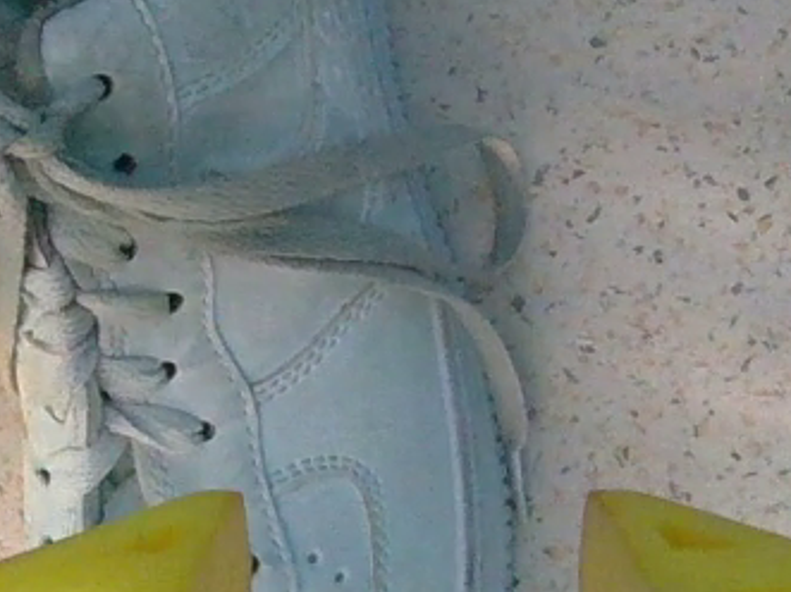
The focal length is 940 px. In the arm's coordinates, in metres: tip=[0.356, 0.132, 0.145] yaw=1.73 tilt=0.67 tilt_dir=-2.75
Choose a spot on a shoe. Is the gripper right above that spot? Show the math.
Shoe: at (230, 311)
Spot straight below the gripper: (509, 447)
Offset right in the image ≈ -0.045 m
Offset up in the image ≈ 0.028 m
Image right, in the arm's axes = (cos(yaw), sin(yaw)) = (cos(1.73), sin(1.73)) = (-0.159, 0.987)
Image up, in the arm's axes = (-sin(yaw), cos(yaw)) = (-0.987, -0.159)
Move = offset right × image right + offset up × image up = -0.045 × (-0.159, 0.987) + 0.028 × (-0.987, -0.159) = (-0.020, -0.049) m
Goal = tip + move = (0.356, 0.132) + (-0.020, -0.049) = (0.336, 0.083) m
Distance to move = √((-0.020)² + (-0.049)²) = 0.053 m
Lined up (within 0.02 m)? 0.053 ≥ 0.02, so no
